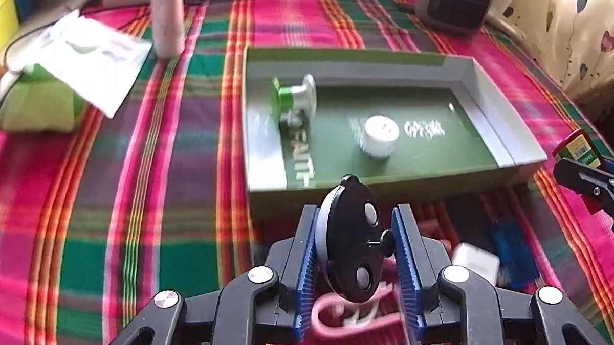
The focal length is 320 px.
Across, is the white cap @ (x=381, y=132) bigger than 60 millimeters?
Nope
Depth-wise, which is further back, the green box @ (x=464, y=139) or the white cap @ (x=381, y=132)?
The green box
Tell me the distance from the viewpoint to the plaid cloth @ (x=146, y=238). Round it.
Roughly 16 centimeters
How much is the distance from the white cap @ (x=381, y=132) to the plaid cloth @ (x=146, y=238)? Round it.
Roughly 18 centimeters
